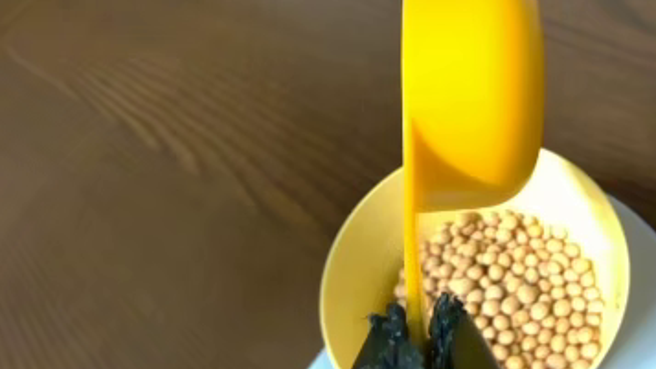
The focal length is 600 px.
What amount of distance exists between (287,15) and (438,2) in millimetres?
451

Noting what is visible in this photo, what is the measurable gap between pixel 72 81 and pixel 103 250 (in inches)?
9.95

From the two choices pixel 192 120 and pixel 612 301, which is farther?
pixel 192 120

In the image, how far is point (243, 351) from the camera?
1.157 ft

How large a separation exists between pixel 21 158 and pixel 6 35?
10.90 inches

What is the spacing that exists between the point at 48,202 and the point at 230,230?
203mm

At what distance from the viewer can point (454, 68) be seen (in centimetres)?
9.9

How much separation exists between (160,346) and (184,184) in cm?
12.7

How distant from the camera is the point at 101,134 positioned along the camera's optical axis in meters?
0.55

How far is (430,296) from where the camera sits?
258mm

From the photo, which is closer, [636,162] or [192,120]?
[636,162]

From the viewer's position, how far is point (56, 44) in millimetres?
709

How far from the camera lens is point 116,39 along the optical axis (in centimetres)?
65.1

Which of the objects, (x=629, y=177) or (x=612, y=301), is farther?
(x=629, y=177)

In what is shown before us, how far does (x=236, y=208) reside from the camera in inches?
16.64

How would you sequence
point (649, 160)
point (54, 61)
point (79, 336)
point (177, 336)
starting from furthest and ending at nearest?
1. point (54, 61)
2. point (79, 336)
3. point (177, 336)
4. point (649, 160)

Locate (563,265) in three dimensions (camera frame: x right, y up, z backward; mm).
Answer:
(99, -34, -241)

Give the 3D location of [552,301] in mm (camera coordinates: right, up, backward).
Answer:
(92, -48, -236)

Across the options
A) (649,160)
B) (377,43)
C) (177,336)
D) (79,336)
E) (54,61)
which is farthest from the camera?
(54,61)

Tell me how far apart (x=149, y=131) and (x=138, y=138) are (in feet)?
0.04

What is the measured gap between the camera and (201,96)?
1.706 feet

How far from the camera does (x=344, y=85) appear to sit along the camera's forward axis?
1.456 feet

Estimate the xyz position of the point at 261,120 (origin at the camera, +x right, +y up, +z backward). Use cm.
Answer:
(-4.9, 5.0, -46.5)
